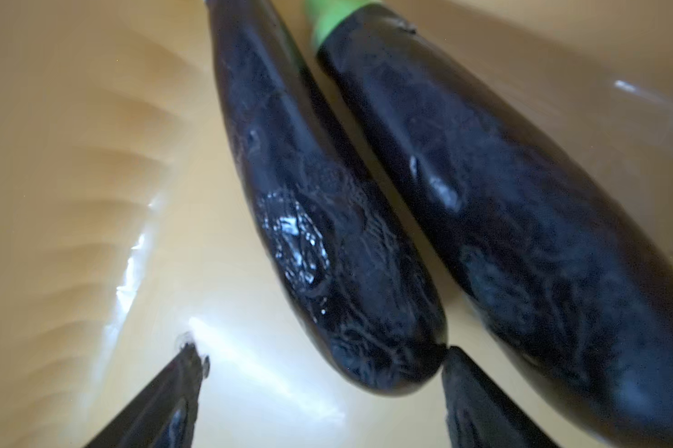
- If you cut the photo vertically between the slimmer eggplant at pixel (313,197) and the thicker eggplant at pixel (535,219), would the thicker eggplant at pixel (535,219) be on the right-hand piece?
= yes
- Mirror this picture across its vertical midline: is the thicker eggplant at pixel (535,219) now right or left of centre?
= left
